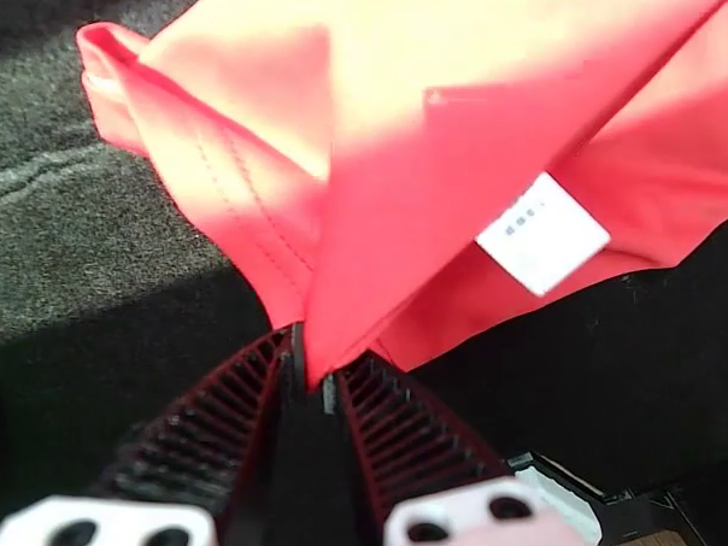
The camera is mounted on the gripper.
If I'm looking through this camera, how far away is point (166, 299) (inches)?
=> 8.3 inches
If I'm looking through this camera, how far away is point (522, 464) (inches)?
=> 10.0 inches
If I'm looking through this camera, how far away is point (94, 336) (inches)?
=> 8.6 inches
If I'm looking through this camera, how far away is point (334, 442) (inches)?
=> 9.7 inches
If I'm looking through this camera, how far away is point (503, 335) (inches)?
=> 8.9 inches
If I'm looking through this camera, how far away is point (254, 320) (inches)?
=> 8.5 inches
